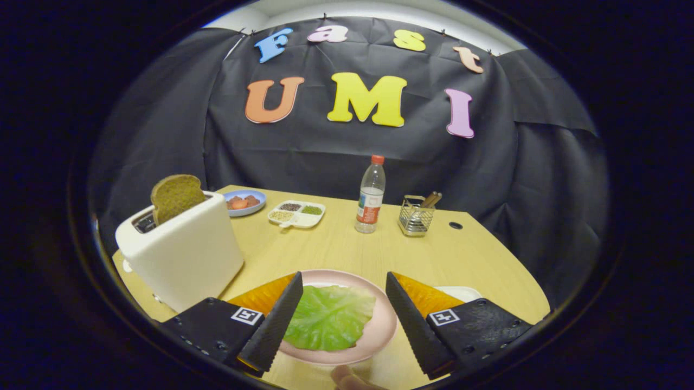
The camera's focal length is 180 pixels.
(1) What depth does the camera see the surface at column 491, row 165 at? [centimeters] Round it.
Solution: 70 cm
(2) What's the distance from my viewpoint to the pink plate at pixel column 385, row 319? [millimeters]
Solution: 190 mm
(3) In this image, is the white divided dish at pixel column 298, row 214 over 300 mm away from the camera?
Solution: yes
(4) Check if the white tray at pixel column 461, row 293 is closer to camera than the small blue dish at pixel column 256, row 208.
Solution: yes
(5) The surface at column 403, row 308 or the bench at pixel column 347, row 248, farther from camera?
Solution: the bench at pixel column 347, row 248
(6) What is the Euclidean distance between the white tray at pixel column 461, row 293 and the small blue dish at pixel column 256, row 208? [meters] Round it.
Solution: 0.62 m
